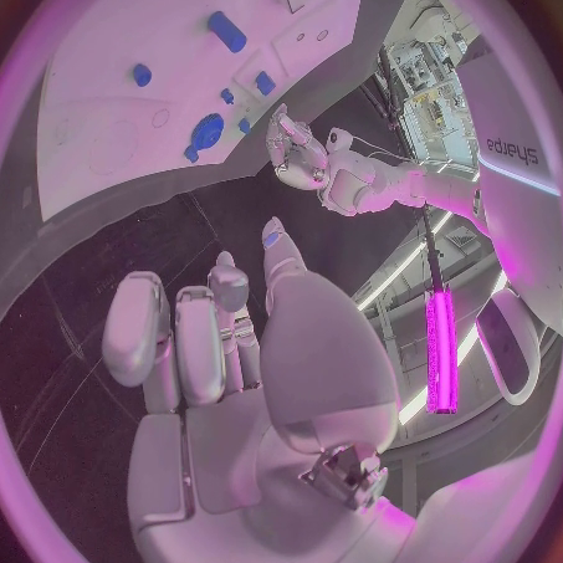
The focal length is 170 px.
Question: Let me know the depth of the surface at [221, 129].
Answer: 9.3 in

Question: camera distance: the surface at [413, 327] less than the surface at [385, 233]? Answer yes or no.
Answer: no

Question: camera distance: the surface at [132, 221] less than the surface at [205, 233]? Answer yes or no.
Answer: yes

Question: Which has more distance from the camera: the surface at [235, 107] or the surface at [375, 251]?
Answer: the surface at [375, 251]

